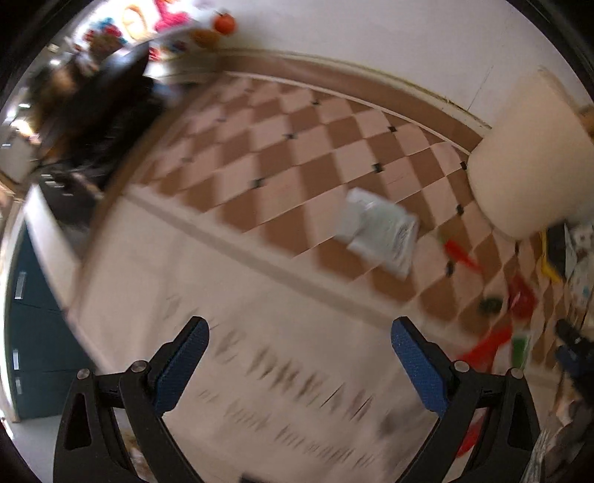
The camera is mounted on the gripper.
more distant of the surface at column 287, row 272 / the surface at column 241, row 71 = The surface at column 241, row 71.
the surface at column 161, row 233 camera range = 23.5 centimetres.
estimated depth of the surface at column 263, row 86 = 30.3 centimetres.
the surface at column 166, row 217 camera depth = 24.1 centimetres.
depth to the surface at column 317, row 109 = 27.6 centimetres.
